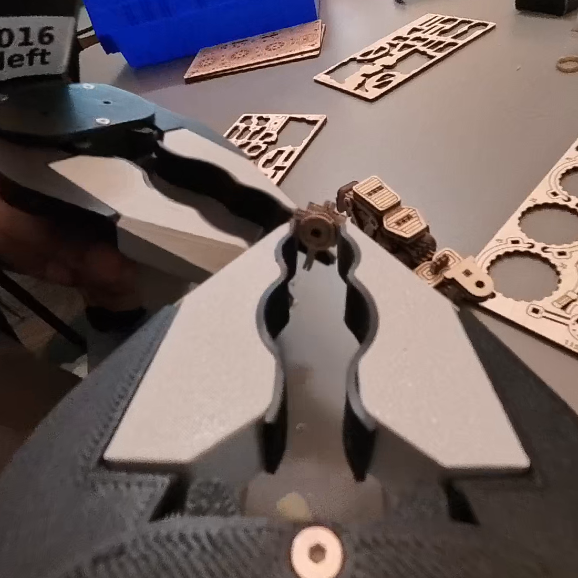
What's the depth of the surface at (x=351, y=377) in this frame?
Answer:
approx. 7.8 centimetres
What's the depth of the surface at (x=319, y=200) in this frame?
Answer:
approx. 29.1 centimetres
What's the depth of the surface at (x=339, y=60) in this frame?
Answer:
approx. 43.2 centimetres
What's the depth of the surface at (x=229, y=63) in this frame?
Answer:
approx. 49.2 centimetres
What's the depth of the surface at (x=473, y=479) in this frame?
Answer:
approx. 6.2 centimetres
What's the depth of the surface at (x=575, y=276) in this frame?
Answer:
approx. 19.4 centimetres
